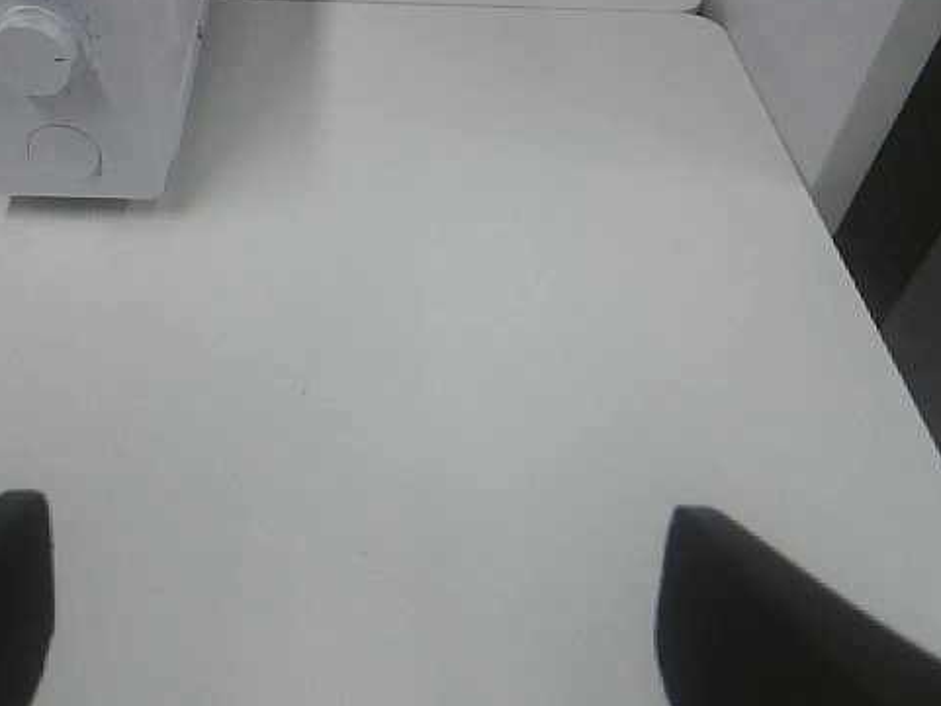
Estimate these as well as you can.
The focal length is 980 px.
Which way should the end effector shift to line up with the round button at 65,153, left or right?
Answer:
Left!
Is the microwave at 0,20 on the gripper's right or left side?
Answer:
It's left for the microwave at 0,20.
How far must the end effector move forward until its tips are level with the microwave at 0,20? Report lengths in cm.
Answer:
Close to 35.8 centimetres.
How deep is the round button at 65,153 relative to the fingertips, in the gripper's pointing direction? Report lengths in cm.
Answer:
Still 39.2 centimetres.
